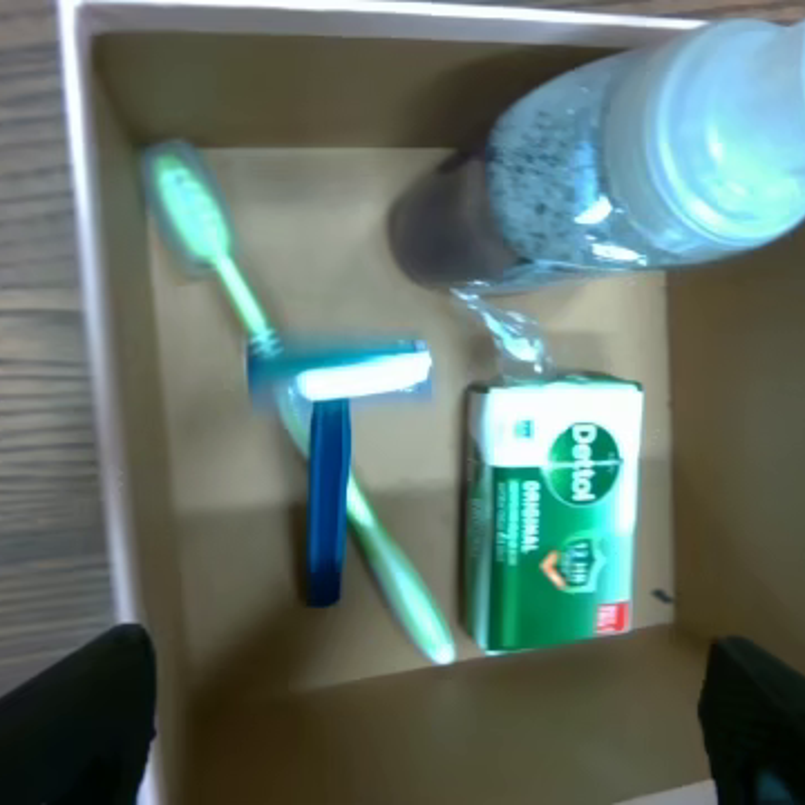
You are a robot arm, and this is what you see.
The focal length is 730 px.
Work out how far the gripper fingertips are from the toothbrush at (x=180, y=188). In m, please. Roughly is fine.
0.17

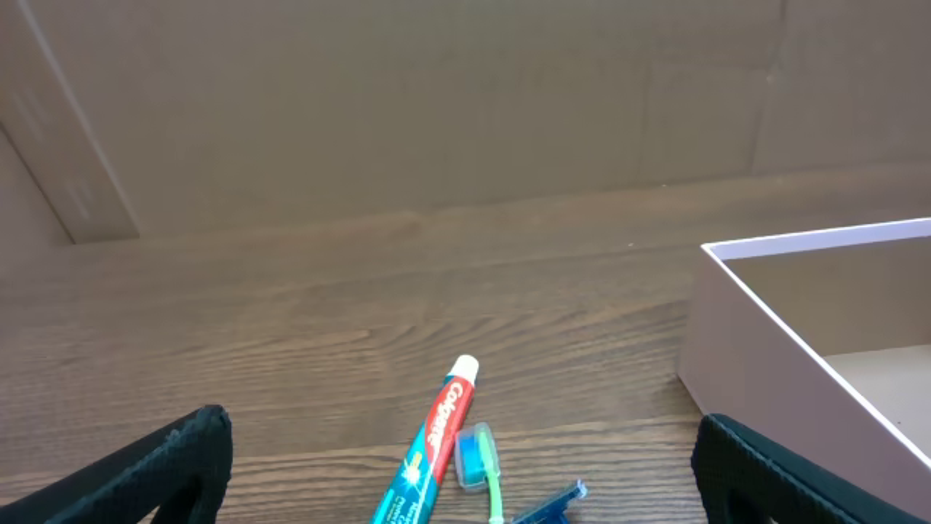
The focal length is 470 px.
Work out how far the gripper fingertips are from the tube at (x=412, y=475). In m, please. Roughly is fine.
0.19

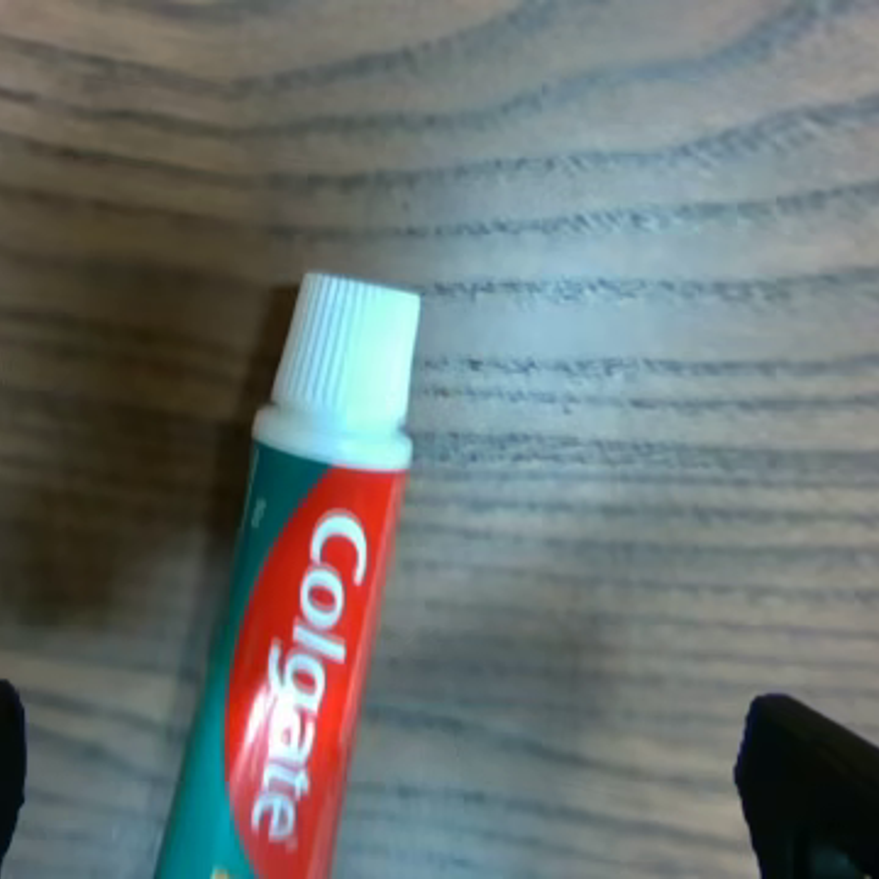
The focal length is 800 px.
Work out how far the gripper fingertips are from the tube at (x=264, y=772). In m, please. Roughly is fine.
0.02

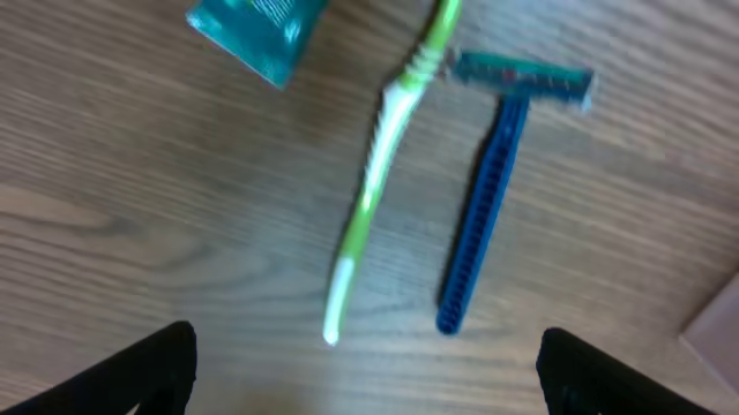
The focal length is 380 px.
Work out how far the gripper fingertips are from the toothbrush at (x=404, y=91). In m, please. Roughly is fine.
0.08

